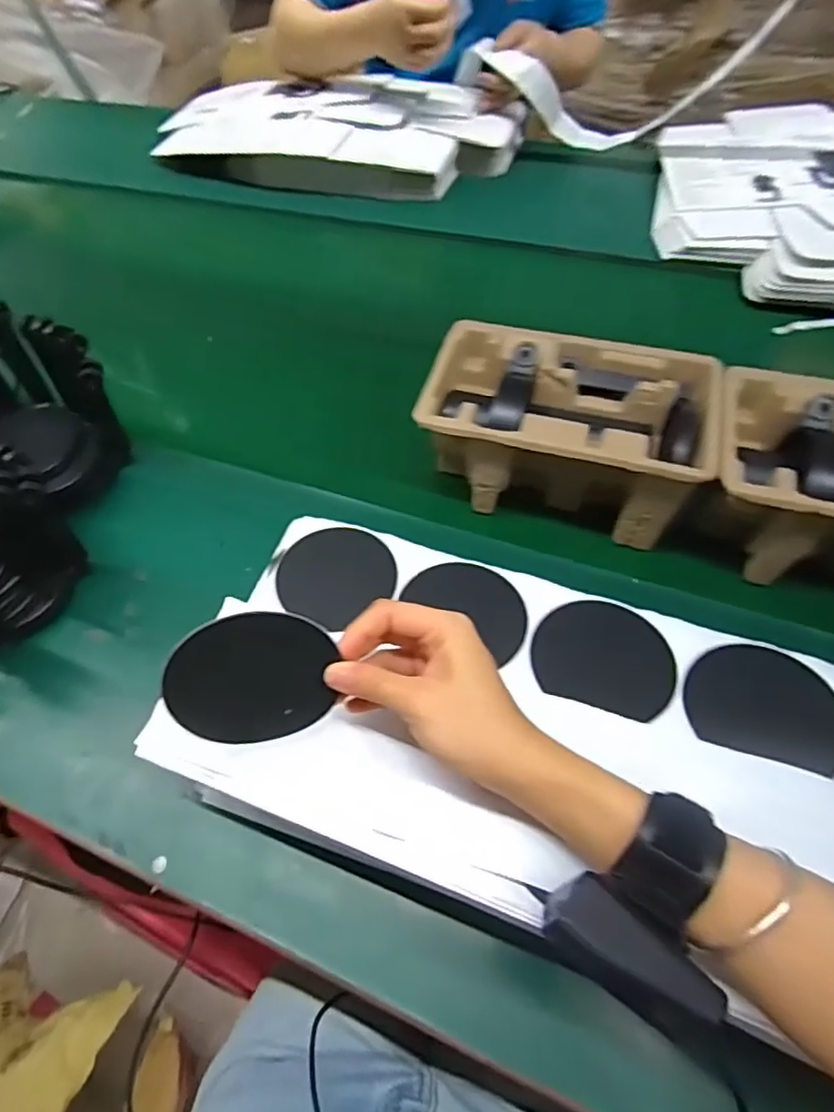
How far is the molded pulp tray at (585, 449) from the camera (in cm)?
53.5
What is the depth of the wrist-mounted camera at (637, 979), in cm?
25.8
